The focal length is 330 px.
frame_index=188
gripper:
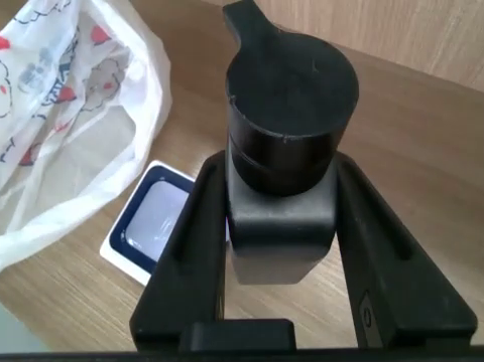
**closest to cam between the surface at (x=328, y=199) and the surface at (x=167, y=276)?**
the surface at (x=167, y=276)

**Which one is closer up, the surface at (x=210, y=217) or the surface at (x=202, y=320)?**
the surface at (x=202, y=320)

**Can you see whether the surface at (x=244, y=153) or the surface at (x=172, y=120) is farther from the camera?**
the surface at (x=172, y=120)

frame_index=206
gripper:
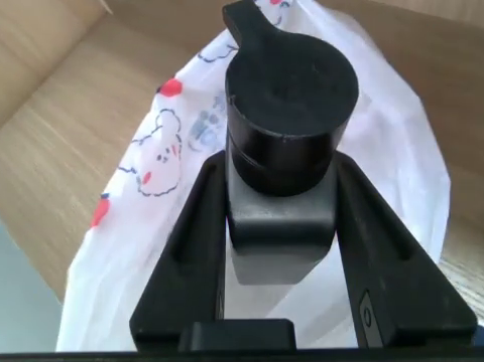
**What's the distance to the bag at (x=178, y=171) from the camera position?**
29.3 centimetres

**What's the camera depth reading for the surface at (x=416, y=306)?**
6.8 centimetres

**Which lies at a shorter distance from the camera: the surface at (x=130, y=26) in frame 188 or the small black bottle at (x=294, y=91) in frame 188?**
the small black bottle at (x=294, y=91) in frame 188

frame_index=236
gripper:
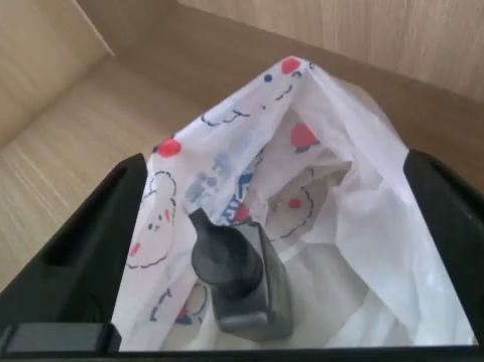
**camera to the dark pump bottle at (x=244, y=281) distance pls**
17.3 centimetres

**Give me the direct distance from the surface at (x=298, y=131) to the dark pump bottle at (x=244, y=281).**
15.6 centimetres

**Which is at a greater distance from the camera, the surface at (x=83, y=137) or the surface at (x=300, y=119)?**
the surface at (x=83, y=137)

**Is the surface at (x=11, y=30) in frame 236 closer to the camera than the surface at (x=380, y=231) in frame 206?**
no

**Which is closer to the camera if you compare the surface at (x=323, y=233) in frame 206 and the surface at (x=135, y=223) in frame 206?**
the surface at (x=323, y=233) in frame 206

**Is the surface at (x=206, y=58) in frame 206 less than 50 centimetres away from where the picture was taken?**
yes

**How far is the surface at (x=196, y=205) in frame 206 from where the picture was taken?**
9.8 centimetres

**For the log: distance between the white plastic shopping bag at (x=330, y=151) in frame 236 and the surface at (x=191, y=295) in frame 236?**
17.4 centimetres

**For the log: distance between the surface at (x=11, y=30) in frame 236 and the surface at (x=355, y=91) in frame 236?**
45.3 centimetres

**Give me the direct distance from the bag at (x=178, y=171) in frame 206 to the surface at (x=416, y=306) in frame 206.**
24.6 centimetres

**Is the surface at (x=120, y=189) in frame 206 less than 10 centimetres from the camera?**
no

